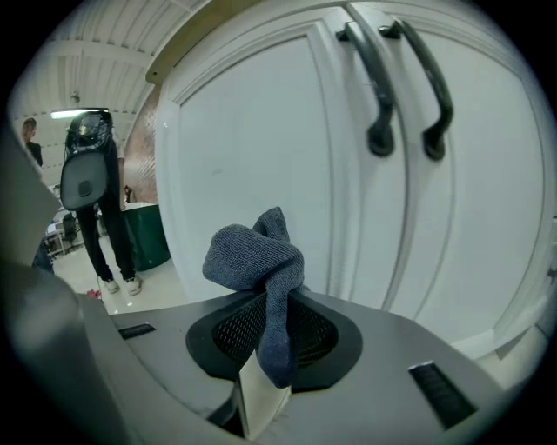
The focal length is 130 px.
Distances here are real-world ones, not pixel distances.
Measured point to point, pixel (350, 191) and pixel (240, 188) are 3.8 inches apart.
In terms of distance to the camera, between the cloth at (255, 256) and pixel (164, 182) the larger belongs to pixel (164, 182).
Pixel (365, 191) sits 3.2 inches from the camera.
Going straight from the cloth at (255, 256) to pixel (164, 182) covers 8.9 inches.
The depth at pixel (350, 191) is 3.4 inches.
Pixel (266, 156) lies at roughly 4.2 inches from the camera.
